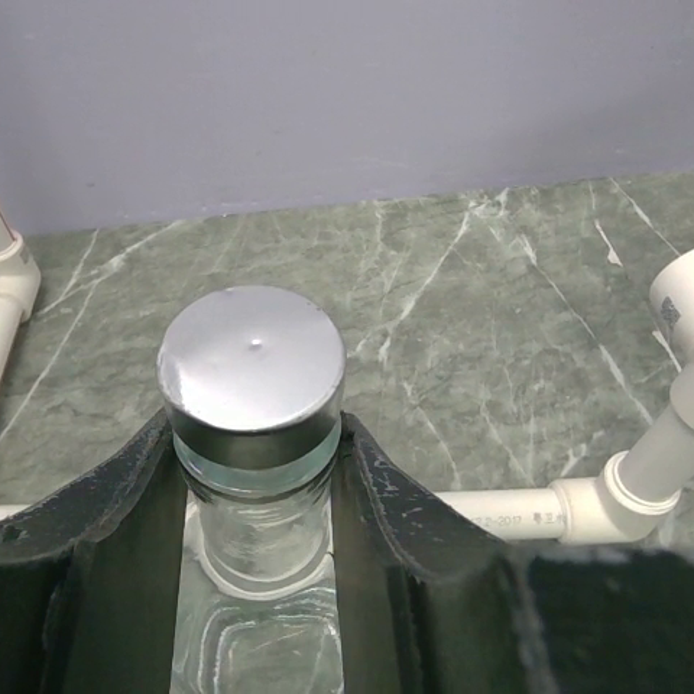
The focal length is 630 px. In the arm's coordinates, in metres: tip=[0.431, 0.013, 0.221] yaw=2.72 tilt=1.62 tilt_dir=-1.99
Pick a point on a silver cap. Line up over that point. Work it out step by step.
Silver cap: at (253, 346)
Where the gripper would land: (266, 424)
Gap right in the picture: about 0.003 m
Gap up in the picture: about -0.013 m (as if seen from straight overhead; perspective puts the point's pixel above the landing spot)
Picture right, in the arm's axes = (cos(yaw), sin(yaw)) = (cos(2.72), sin(2.72)) = (-0.912, 0.409)
Picture up, in the arm's axes = (-sin(yaw), cos(yaw)) = (-0.409, -0.912)
Move = gap right * picture right + gap up * picture up = 0.003 * (-0.912, 0.409) + (-0.013) * (-0.409, -0.912) = (0.003, 0.013) m
Goal = tip + move = (0.431, 0.013) + (0.003, 0.013) = (0.434, 0.026) m
Distance to move = sqrt(0.003^2 + 0.013^2) = 0.013 m
Lined up before the move (within 0.02 m)? 0.013 < 0.02, so yes
